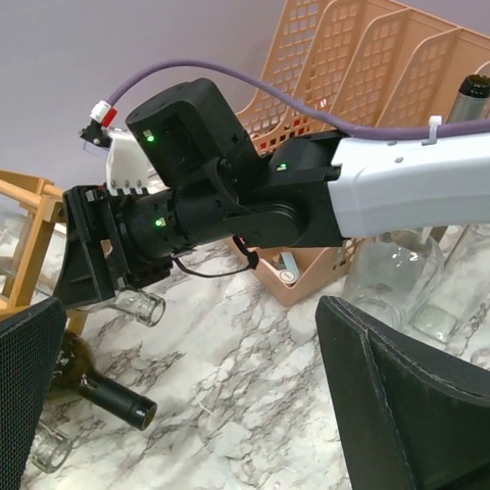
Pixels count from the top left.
lateral delta fingertips to the bottle seen at (x=76, y=378)
Measure in metres. Leave out the unit. Count right as positive.
=> -0.125
Quick check: fingertips to the bottle seen at (x=76, y=378), along the approach axis, how far in metres? Leave out the unit.
=> 0.102
